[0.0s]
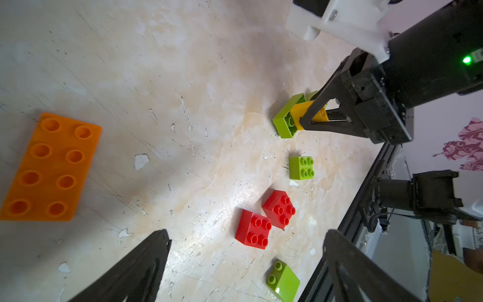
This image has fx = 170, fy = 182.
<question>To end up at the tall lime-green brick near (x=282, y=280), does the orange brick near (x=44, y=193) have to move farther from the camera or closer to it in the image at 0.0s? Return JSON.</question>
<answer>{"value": "farther"}</answer>
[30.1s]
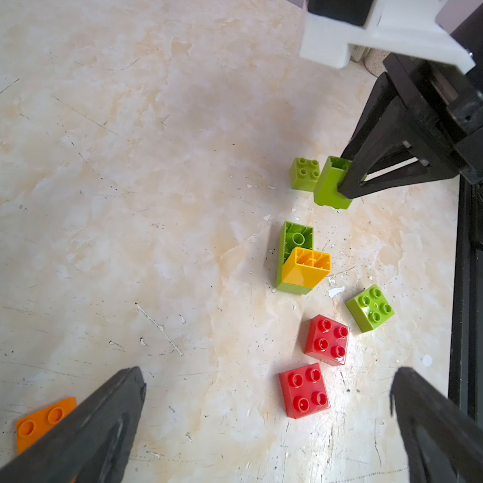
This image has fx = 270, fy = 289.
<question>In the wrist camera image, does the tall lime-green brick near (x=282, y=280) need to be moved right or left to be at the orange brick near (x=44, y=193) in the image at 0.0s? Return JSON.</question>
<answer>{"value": "left"}</answer>
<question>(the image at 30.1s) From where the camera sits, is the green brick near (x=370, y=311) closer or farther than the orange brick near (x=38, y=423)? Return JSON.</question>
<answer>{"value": "farther"}</answer>
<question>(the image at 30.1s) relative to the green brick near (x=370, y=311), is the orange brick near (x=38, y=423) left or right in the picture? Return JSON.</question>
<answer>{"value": "left"}</answer>
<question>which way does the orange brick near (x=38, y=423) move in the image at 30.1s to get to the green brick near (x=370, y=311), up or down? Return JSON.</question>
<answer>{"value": "up"}</answer>
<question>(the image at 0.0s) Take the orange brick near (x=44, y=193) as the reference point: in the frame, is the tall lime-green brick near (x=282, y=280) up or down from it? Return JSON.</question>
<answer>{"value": "down"}</answer>
